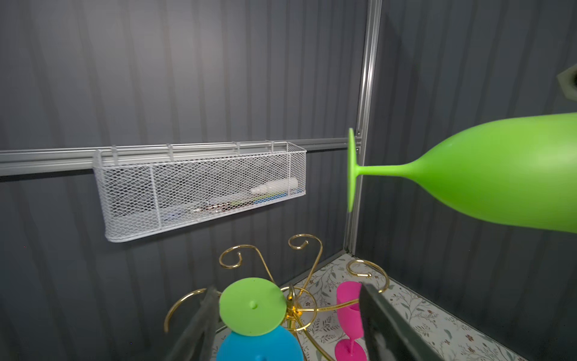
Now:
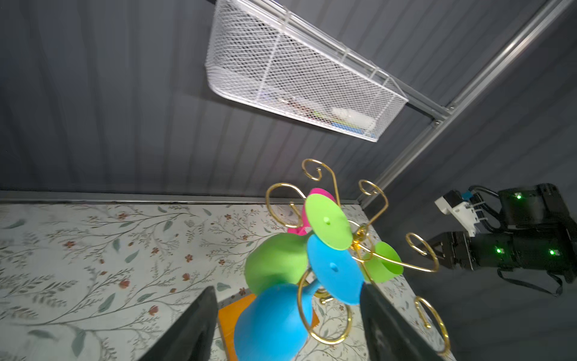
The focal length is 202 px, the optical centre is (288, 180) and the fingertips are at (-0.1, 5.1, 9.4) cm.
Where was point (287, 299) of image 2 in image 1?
out of view
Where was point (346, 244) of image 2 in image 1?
[278, 319]
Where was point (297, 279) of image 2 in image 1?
out of view
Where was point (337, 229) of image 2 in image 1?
[267, 307]
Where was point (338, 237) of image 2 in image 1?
[267, 317]
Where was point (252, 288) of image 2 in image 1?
out of view
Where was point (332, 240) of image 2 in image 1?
[257, 325]
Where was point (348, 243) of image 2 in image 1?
[280, 317]
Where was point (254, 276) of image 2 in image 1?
out of view
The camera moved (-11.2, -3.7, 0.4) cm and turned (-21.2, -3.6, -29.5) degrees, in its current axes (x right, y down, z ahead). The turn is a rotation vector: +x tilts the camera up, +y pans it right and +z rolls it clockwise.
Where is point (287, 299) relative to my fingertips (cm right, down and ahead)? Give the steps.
Same point in image 1: out of view, so can't triangulate
Depth by eye ≈ 23.7 cm
Right of the camera ≈ -0.2 cm
Down from the camera ≈ 13.0 cm
From the fingertips = (right, down, depth) - fingertips = (-0.2, 13.0, 23.7) - (-0.1, 5.1, 9.4) = (-0.1, 7.9, 14.3) cm
Between the fingers? no
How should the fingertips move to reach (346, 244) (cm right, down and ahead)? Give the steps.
Same point in image 1: (278, 319)
Lens distortion: small
Corrected for the turn = (278, 319) rotated by (21.2, 3.6, 29.5) degrees = (251, 214)
Disparity in x = 251 - 346 = -95 px
Pixels from centre = 251 - 288 = -37 px
Depth = (focal length * move right - pixels from centre * move ahead) / disparity = (202 * (-11.2) - (-37) * 0.4) / (-95) = (-2262.4 - (-14.8)) / (-95) = -2247.6 / (-95) = 23.7 cm
Right of the camera ≈ 6.8 cm
Down from the camera ≈ 7.0 cm
From the fingertips = (right, down, depth) - fingertips = (6.8, 7.0, 23.7) - (-0.1, 5.1, 9.4) = (6.9, 1.9, 14.3) cm
Between the fingers? no
